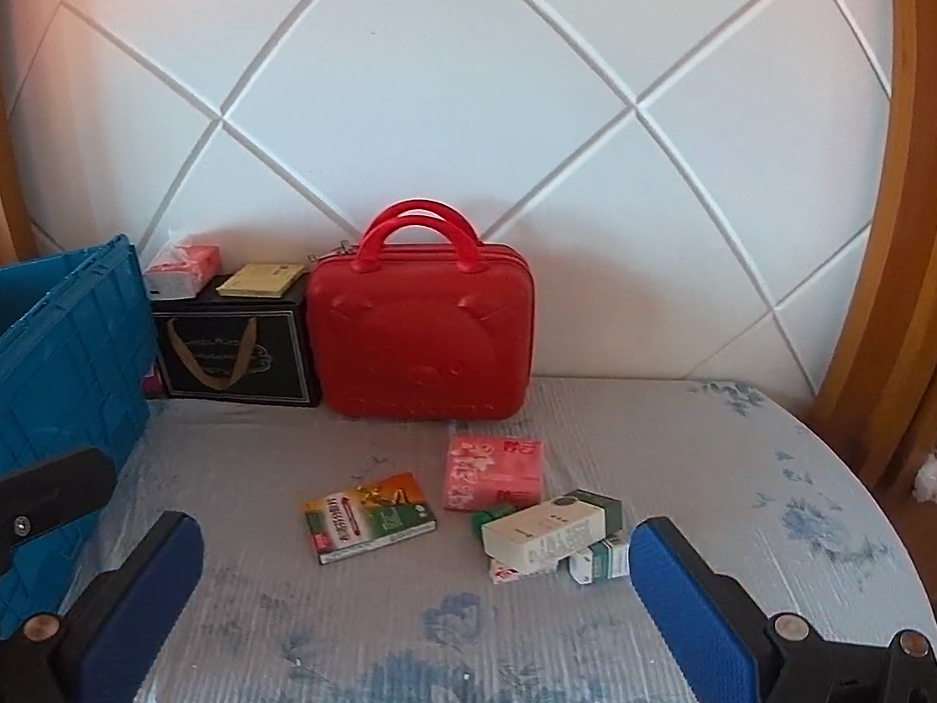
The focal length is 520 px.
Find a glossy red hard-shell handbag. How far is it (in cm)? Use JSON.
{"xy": [414, 329], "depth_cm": 63.8}
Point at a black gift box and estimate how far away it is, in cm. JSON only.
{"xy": [223, 348], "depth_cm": 74.2}
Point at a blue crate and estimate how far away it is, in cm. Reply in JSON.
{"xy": [65, 329], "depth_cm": 48.4}
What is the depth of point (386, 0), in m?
0.558
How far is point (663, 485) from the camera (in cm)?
61.3
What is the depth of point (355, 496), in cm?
60.9
